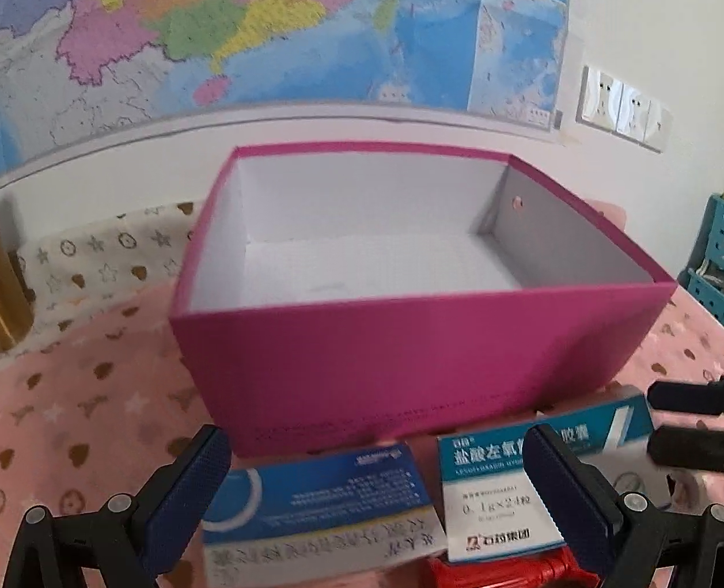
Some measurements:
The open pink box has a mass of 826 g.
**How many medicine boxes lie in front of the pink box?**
Two

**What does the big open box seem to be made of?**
It seems to be made of cardboard.

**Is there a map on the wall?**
Yes, a colourful map is on the wall.

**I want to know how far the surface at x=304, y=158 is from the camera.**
31.6 centimetres

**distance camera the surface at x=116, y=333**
25.4 centimetres

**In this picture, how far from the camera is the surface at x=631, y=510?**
5.2 centimetres

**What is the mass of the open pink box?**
826 g

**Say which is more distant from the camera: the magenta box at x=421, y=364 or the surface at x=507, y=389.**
The surface at x=507, y=389

